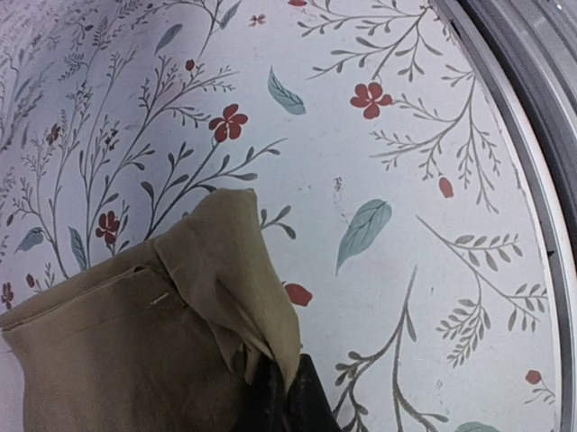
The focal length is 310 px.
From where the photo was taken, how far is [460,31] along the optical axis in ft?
0.418

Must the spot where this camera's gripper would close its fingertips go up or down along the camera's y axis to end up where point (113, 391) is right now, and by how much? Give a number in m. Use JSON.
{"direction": "down", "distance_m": 0.022}

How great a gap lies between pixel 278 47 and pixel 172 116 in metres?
0.062

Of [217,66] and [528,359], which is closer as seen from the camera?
[528,359]

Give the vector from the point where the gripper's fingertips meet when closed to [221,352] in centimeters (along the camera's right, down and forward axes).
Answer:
(-2.3, -0.3, 0.3)

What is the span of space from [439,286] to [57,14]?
0.377 metres

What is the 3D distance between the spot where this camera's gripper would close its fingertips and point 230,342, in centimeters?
2.1

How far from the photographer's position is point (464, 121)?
0.114 meters

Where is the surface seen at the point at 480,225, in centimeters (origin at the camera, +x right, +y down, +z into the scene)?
(7.5, 0.5, 10.2)

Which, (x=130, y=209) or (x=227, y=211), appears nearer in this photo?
(x=227, y=211)

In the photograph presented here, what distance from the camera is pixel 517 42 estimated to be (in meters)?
0.124

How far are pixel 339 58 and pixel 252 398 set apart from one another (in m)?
0.139

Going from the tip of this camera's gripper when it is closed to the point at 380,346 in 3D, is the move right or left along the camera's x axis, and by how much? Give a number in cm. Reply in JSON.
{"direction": "right", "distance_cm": 3.3}

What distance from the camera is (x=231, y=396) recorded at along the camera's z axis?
92 mm

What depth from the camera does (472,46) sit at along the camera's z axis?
0.407 ft

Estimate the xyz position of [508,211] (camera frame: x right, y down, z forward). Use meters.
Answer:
(0.089, 0.000, 0.102)

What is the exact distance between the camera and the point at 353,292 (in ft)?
0.341

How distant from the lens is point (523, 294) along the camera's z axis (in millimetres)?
92

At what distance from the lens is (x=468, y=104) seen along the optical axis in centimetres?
11.6

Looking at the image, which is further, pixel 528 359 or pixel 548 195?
pixel 548 195

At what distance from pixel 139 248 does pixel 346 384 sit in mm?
96

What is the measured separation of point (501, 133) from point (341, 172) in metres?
0.077

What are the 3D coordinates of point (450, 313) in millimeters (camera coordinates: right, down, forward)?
(59, 37, 96)

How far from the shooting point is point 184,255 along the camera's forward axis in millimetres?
104

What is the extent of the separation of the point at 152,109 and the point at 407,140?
0.121 meters
